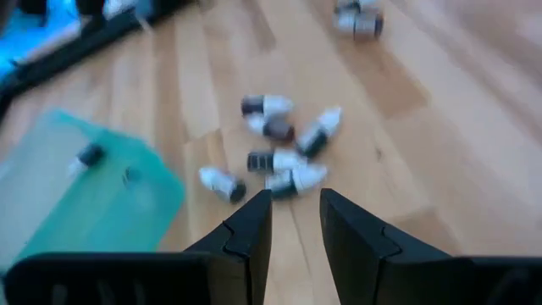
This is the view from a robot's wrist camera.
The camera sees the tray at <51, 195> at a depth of 12.6 in.
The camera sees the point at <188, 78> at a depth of 13.5 in.
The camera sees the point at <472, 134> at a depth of 7.5 in.
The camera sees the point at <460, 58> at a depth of 8.7 in.
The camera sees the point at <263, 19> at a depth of 13.7 in.
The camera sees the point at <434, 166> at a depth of 7.4 in.
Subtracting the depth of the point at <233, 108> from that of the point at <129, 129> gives 1.9 in.
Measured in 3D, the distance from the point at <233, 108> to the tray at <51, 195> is 9.5 in.
